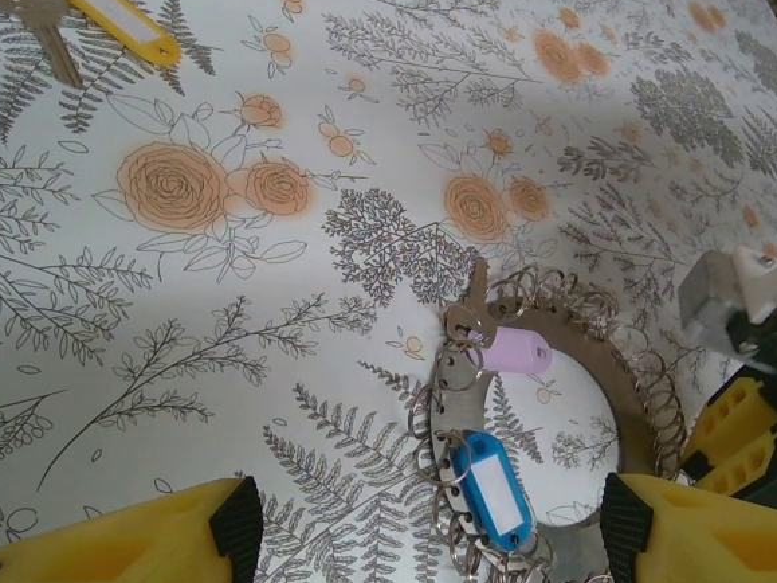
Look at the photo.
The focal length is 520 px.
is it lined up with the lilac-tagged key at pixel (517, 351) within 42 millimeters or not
nope
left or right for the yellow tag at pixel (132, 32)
left
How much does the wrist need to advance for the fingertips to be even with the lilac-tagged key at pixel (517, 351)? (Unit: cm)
approx. 15.4 centimeters
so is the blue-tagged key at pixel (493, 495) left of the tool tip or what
nope
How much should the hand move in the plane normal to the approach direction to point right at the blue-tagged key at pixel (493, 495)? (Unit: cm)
right 2.7 centimeters / down 8.9 centimeters
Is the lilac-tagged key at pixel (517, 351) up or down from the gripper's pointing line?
down
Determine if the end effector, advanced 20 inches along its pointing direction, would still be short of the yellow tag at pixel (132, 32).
nope
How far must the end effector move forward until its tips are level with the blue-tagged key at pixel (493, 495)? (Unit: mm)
approx. 89 millimeters
